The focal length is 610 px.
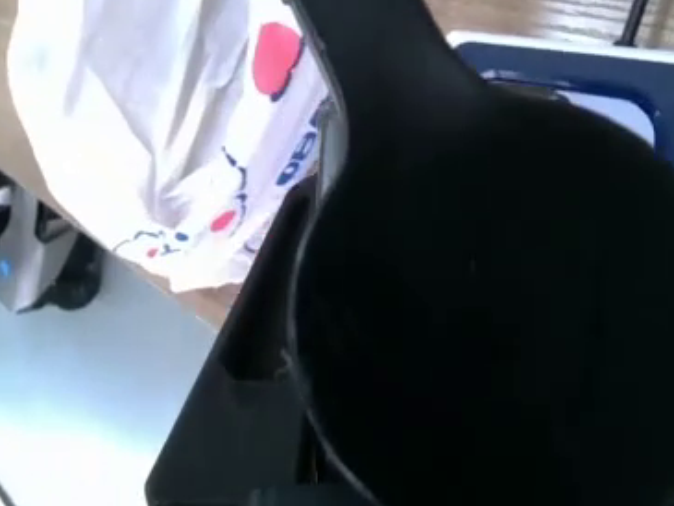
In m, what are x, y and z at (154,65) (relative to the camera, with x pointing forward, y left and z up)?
(0.390, 0.117, 0.121)

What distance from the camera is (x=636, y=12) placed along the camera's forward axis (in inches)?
8.81

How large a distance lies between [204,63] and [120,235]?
5.53 inches

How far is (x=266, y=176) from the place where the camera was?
10.04 inches

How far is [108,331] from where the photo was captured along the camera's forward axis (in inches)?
69.26

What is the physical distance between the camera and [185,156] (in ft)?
1.273

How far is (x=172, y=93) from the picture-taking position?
39.2 centimetres

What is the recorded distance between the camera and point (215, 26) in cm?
37.8

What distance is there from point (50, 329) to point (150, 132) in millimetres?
1778

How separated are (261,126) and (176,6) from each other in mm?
197

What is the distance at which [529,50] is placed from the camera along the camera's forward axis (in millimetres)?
188

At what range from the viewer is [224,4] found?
37.3cm

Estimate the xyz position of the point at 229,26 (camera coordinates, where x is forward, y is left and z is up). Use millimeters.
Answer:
(372, 66, 141)

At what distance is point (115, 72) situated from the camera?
1.279 ft

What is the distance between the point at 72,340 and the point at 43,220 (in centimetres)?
45.1

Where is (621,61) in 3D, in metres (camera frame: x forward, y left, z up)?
(0.169, -0.083, 0.056)

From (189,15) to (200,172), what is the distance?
0.104m
